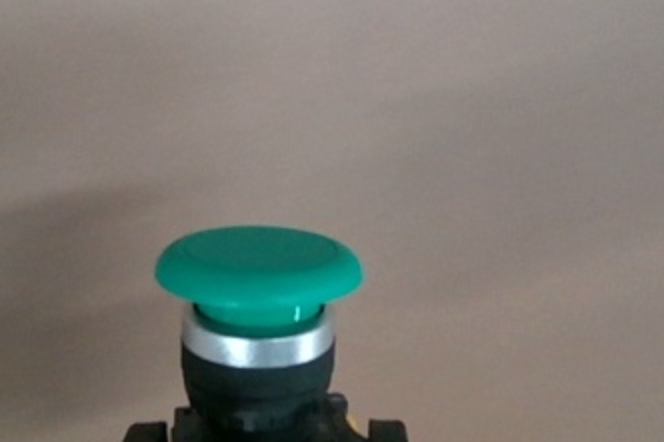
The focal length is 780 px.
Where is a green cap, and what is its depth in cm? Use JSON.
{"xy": [261, 281], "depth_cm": 13.5}
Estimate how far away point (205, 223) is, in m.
0.273
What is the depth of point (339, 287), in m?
0.139
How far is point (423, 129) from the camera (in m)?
0.282
